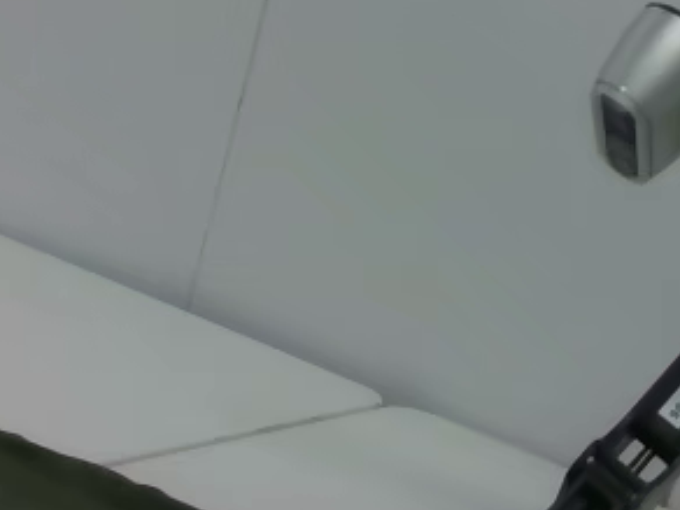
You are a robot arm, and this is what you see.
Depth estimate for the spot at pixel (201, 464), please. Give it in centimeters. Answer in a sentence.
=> The camera depth at the spot at pixel (201, 464) is 74.9cm.
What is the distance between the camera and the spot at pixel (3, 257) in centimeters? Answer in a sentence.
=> The camera is separated from the spot at pixel (3, 257) by 106.8cm.
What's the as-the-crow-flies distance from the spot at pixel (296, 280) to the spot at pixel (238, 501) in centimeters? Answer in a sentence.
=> The 3D distance between the spot at pixel (296, 280) and the spot at pixel (238, 501) comes to 34.3cm.
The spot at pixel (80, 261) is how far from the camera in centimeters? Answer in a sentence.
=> The spot at pixel (80, 261) appears at a camera distance of 112.0cm.
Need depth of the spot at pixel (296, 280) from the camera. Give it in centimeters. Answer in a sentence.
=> The distance from the camera to the spot at pixel (296, 280) is 103.7cm.
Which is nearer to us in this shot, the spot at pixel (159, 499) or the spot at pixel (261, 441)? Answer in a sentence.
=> Between the spot at pixel (159, 499) and the spot at pixel (261, 441), the one more in the foreground is the spot at pixel (159, 499).
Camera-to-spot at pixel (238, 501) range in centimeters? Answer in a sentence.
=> From the lens, the spot at pixel (238, 501) is about 71.0cm away.
